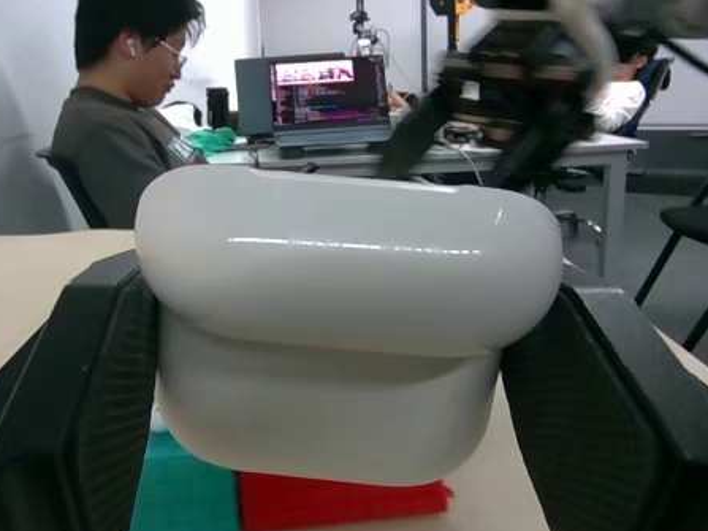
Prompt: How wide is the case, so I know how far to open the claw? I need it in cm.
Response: 4.5

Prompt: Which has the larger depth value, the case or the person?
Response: person

